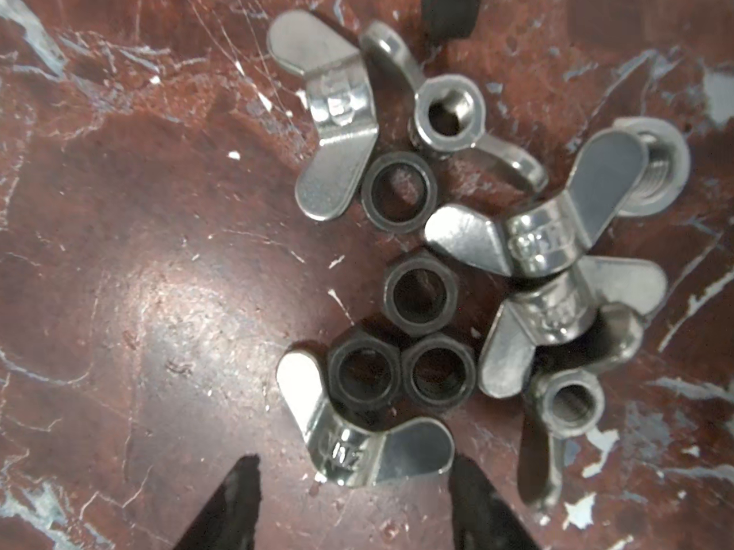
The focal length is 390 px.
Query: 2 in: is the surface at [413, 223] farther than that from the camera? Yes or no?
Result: yes
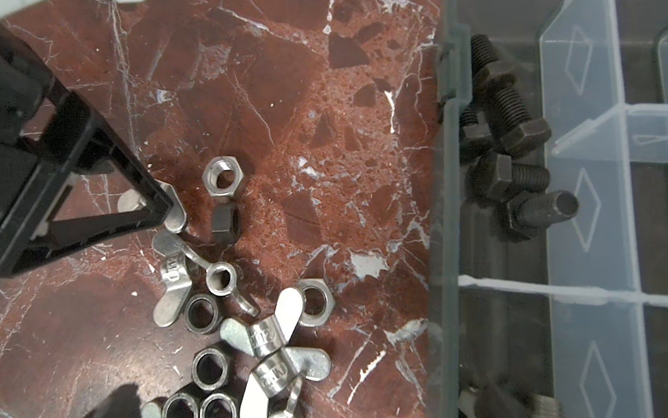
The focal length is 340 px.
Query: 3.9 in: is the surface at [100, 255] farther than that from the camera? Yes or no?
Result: yes
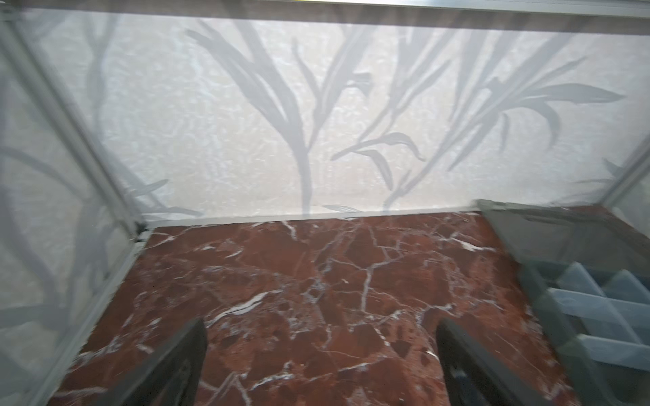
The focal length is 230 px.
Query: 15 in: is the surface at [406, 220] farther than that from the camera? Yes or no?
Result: yes
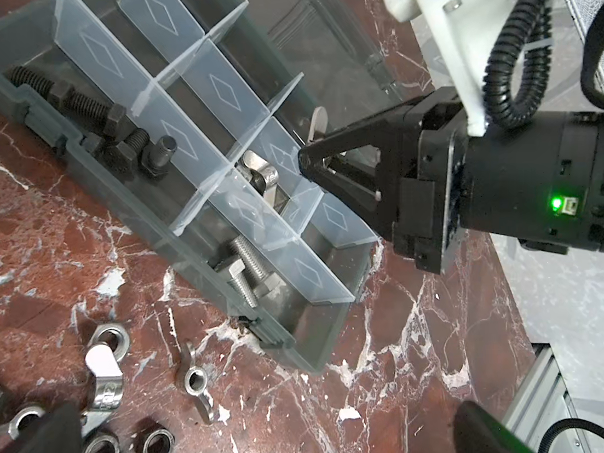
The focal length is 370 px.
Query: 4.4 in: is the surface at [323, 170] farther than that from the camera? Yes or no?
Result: yes
